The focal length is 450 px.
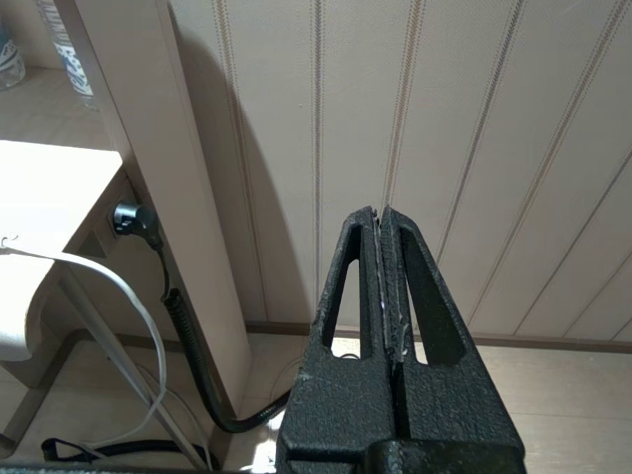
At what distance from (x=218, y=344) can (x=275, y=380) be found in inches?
12.91

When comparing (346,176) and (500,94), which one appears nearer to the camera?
(500,94)

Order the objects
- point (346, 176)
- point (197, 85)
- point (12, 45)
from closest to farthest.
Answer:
point (12, 45) < point (197, 85) < point (346, 176)

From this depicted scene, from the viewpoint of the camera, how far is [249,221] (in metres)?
0.86

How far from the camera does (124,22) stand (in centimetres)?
42.6

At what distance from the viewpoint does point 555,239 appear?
77.6 centimetres

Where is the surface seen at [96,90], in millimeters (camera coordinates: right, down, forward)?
(-190, -127, 401)

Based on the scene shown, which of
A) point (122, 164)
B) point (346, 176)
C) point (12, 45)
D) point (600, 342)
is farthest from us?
point (600, 342)

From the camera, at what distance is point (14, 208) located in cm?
42.0

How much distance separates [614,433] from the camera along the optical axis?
3.068 feet

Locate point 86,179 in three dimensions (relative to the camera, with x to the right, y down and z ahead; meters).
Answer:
(-0.222, -0.056, 0.446)

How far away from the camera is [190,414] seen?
1.01 metres

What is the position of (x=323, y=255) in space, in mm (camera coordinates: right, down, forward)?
(15, 38, 919)

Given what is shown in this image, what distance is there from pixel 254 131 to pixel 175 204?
19.8 cm

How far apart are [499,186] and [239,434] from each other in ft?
2.43

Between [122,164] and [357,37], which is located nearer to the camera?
[122,164]

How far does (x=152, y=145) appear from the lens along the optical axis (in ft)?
1.62

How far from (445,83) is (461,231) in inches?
11.69

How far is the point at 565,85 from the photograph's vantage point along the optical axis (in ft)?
1.86

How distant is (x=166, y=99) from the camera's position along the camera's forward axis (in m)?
0.53

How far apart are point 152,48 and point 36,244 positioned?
234mm

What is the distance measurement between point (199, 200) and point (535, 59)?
487mm

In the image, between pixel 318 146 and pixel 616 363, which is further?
pixel 616 363
